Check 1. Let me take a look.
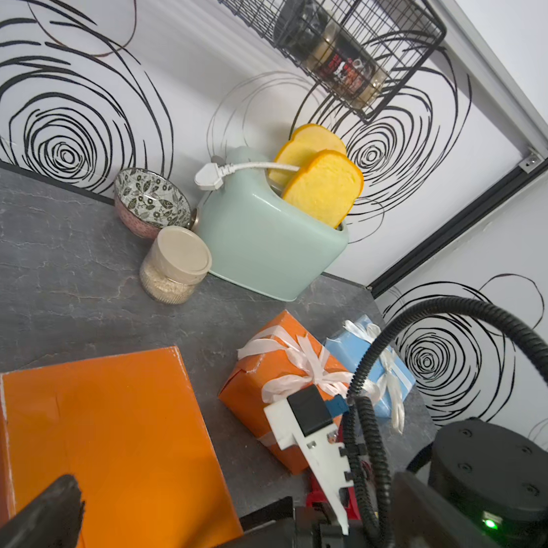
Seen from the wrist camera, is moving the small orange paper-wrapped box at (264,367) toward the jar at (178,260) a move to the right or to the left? Left.
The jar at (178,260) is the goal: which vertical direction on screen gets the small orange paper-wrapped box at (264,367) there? Up.
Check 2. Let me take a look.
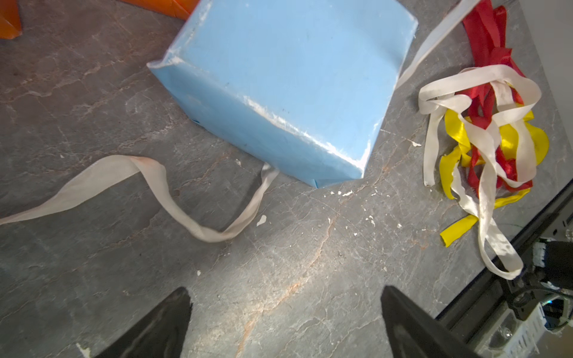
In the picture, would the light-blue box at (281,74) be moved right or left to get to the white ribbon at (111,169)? Left.
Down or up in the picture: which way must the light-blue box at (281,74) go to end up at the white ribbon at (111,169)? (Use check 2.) Down.
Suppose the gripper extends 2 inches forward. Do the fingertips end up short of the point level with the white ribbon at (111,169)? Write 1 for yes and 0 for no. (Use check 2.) 1
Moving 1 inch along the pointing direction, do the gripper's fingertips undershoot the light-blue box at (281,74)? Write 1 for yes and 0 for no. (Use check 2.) 1
